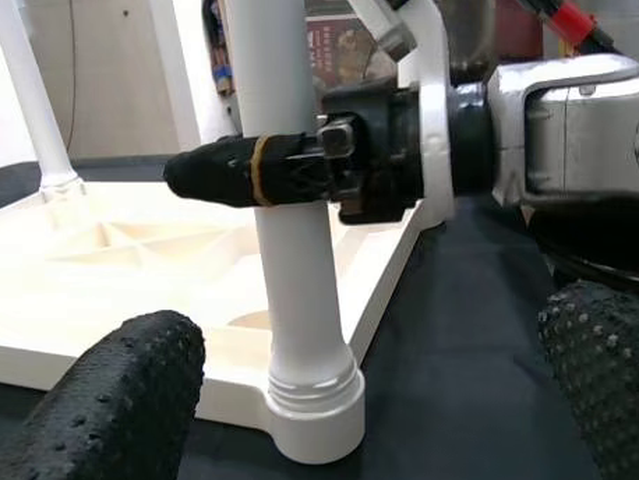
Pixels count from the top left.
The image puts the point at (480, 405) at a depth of 30.0 cm.
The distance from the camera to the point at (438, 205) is 23.3 cm.
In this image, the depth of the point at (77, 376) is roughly 7.3 cm.
